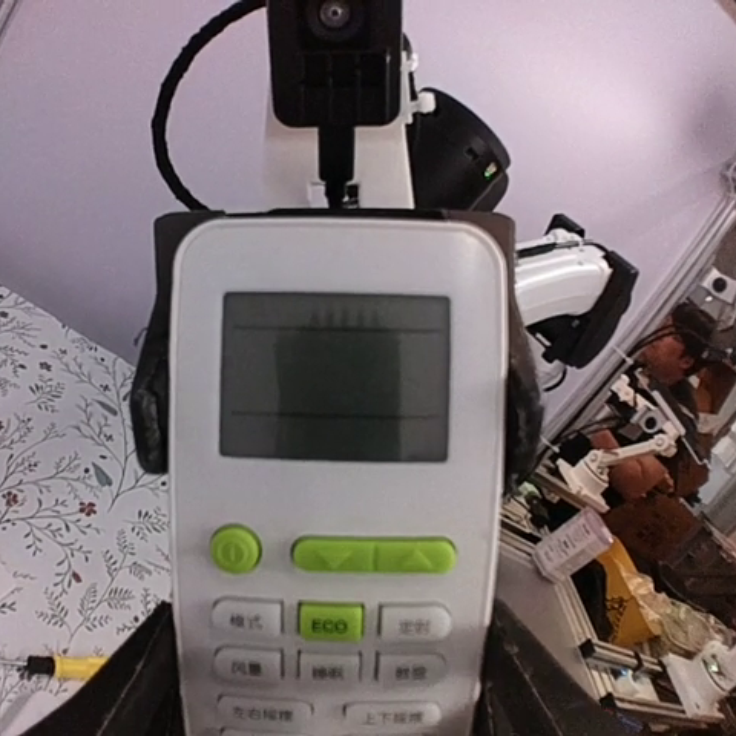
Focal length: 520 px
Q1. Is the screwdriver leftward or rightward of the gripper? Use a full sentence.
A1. To reach the screwdriver, the hand has to go left.

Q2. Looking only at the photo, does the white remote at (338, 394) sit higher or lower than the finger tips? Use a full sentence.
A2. The white remote at (338, 394) is higher in the photo.

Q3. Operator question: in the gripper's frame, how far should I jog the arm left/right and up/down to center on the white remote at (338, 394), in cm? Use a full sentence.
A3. The gripper should go 0.2 cm to the right and 4.8 cm up.

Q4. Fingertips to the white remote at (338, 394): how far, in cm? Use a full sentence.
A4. Measured at the fingertips, my distance to the white remote is 4.9 cm.

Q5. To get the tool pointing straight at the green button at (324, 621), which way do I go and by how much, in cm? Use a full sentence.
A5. The planar move that aligns the end effector with the green button at (324, 621) is 0.0 cm to the left and 1.6 cm up.

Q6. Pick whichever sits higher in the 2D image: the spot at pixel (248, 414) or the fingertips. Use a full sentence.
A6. The spot at pixel (248, 414) is higher in the 2D image.

